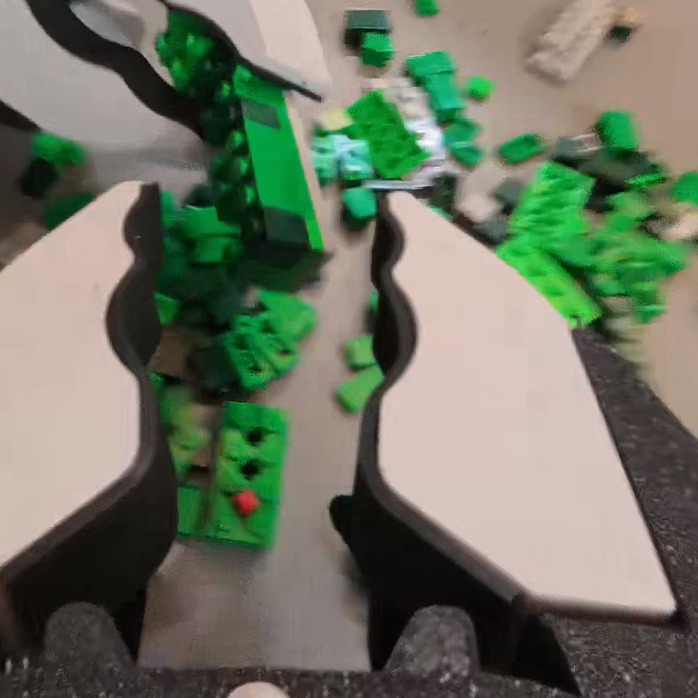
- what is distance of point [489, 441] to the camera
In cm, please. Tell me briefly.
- From the viewpoint of this photo, point [489, 441] is 8.1cm away.
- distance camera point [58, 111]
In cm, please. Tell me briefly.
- The z-distance from the camera to point [58, 111] is 15.0cm.
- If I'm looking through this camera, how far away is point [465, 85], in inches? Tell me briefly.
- Looking through the camera, point [465, 85] is about 9.8in away.
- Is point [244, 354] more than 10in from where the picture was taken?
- Nope
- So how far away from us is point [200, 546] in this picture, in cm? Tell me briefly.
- From the lens, point [200, 546] is about 17.0cm away.
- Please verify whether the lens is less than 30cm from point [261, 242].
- Yep
